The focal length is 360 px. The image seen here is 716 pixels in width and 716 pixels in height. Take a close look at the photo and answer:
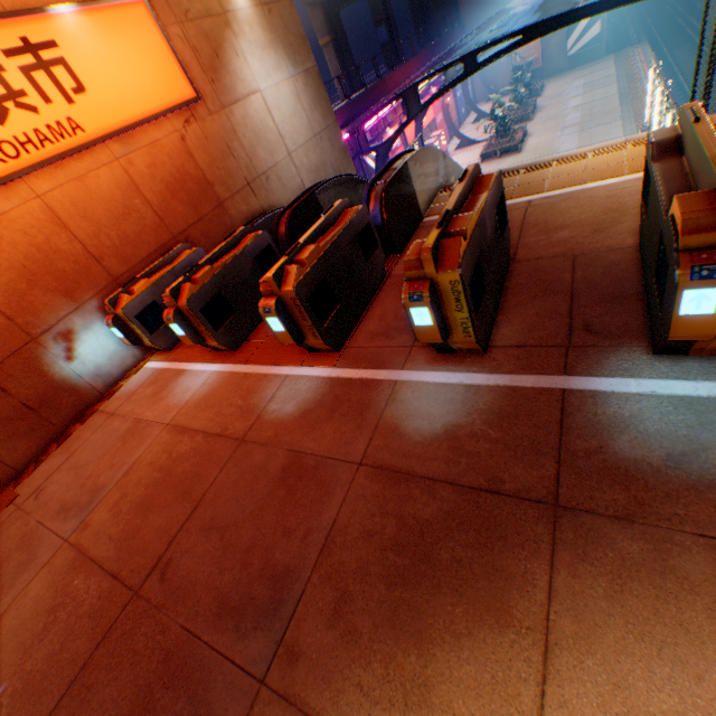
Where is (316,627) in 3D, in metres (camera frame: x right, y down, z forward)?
(-0.27, 1.73, 2.30)

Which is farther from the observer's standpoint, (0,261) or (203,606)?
(0,261)

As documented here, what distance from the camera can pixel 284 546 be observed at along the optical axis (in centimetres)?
280

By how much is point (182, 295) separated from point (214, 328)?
1.95 ft

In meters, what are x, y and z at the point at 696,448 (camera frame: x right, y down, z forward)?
(2.10, 0.56, 2.22)

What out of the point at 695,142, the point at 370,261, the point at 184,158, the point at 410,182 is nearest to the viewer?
the point at 695,142

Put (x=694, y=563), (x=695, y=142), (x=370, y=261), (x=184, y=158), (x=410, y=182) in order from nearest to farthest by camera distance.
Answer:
(x=694, y=563) → (x=695, y=142) → (x=370, y=261) → (x=410, y=182) → (x=184, y=158)

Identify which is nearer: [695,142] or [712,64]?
[695,142]

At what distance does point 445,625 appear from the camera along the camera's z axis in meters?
2.05

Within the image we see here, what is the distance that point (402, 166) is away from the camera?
571cm

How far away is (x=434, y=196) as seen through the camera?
6906mm

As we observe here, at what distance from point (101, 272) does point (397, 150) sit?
75.8ft

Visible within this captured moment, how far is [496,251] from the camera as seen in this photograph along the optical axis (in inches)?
150

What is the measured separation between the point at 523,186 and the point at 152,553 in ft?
22.8

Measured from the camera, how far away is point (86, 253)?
5.89 metres

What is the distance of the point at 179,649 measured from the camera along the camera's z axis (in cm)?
253

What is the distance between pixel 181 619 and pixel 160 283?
17.3ft

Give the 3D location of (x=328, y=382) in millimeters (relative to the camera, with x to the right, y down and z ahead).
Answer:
(-338, 274, 4082)

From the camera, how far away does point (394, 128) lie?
23.7 meters

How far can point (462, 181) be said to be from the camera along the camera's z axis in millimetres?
3566

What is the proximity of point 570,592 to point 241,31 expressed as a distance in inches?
459

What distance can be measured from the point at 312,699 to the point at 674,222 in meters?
3.54
